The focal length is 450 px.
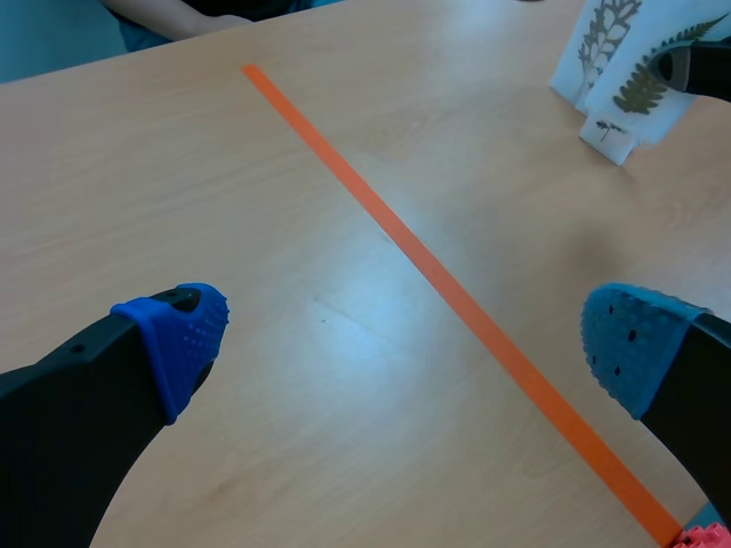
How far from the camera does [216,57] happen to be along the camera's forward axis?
1.768 ft

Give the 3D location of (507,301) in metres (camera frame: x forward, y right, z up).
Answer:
(0.358, 0.110, -0.015)

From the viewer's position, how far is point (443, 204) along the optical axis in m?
0.417

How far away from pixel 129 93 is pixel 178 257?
250 mm

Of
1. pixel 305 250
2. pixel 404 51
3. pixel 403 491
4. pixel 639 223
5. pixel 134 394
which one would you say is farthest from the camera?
pixel 404 51

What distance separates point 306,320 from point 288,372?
0.144ft

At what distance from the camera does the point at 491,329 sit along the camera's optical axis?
343 mm

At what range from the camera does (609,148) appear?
1.528ft

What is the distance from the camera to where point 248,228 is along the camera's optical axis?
0.389m

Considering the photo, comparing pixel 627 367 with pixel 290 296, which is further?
pixel 290 296

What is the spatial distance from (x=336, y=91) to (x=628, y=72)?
0.971 ft

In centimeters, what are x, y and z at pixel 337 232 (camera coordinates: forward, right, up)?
(39.1, -2.8, 4.4)

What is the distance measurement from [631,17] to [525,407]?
39.2cm

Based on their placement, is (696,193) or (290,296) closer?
(290,296)

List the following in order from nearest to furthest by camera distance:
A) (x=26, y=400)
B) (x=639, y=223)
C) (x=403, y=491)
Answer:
(x=26, y=400) → (x=403, y=491) → (x=639, y=223)

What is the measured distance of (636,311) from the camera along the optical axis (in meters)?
0.090

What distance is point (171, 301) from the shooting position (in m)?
0.094

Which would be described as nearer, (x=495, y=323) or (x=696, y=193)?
(x=495, y=323)

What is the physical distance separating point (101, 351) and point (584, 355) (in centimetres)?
33.1

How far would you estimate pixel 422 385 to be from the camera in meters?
0.315

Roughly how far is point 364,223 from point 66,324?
0.805ft

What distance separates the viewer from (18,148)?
0.432m

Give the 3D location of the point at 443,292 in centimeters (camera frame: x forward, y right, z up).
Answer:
(35.9, 5.9, -0.7)
